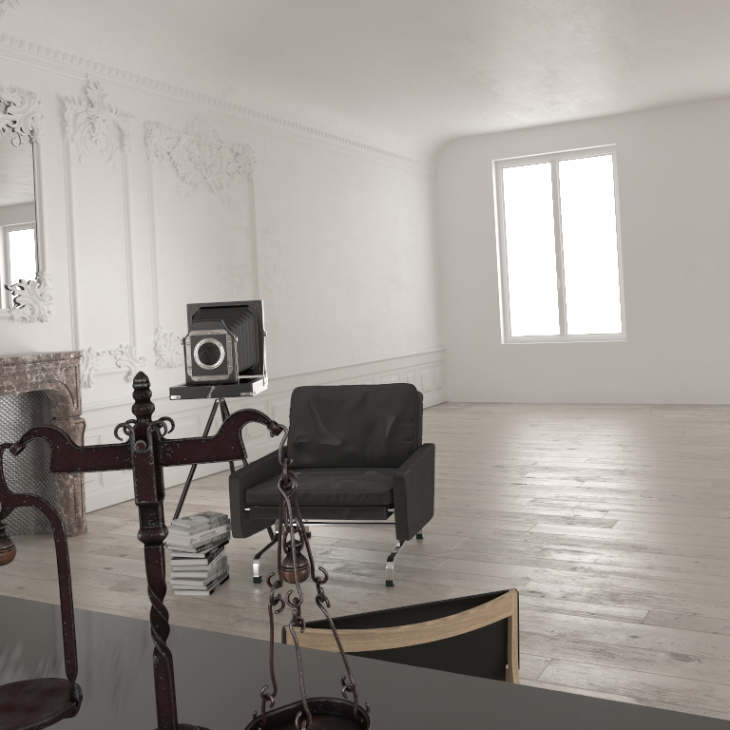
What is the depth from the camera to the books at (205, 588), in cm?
447.4
